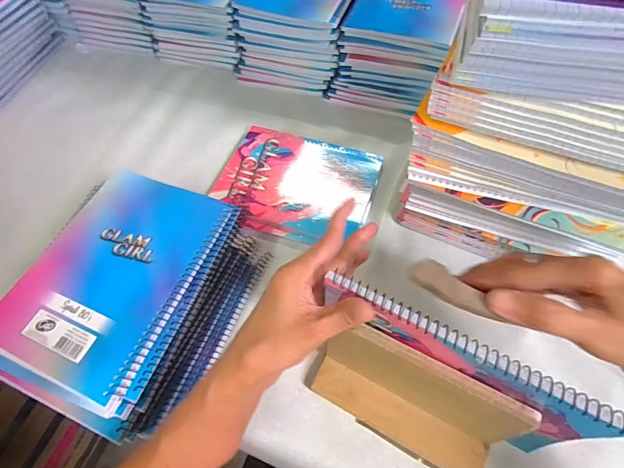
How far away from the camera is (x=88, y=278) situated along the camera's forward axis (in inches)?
13.76

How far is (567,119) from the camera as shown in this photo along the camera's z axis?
28.7 centimetres

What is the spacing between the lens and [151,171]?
551 mm

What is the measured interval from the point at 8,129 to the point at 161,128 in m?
0.23

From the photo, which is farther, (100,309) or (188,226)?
(188,226)

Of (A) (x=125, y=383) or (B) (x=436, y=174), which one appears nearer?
(A) (x=125, y=383)

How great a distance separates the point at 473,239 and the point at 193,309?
311mm

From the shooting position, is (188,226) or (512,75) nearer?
(512,75)

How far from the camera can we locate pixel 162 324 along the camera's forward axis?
33.7 centimetres

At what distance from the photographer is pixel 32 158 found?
1.821 feet

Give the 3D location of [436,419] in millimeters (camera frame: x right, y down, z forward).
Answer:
(112, 168, 376)

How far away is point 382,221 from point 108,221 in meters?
0.31

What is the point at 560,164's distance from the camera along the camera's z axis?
31.0 centimetres

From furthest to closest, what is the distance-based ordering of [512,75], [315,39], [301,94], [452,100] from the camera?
[301,94], [315,39], [452,100], [512,75]

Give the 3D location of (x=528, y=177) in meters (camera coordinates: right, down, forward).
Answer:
(0.183, -0.049, 0.341)

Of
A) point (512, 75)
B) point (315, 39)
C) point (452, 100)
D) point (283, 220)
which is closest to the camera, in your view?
point (512, 75)

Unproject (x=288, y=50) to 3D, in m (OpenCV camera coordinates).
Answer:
(-0.036, -0.280, 0.582)

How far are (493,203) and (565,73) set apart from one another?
137 mm

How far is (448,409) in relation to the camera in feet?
1.23

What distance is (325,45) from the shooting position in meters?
0.55

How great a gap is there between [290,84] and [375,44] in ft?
0.54

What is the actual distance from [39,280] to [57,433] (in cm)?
69.3

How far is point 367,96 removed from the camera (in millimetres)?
577
